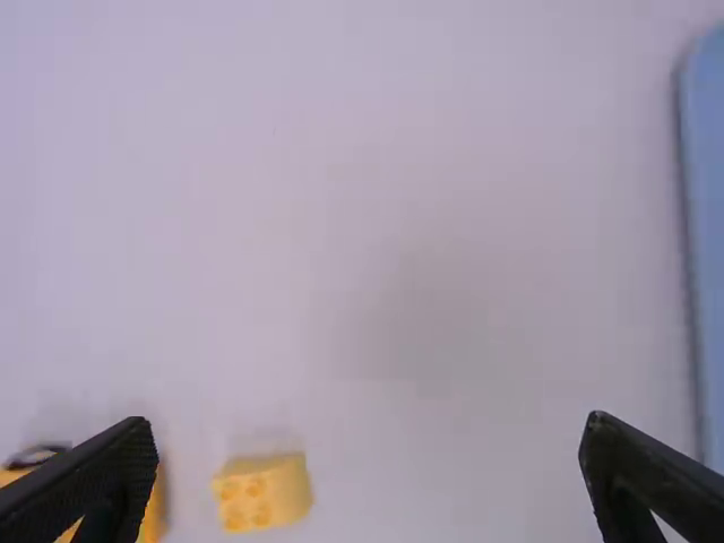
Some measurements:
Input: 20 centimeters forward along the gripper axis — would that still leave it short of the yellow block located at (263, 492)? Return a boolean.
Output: False
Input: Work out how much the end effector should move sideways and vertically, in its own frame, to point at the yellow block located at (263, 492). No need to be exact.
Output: 6 centimeters to the left, 14 centimeters down
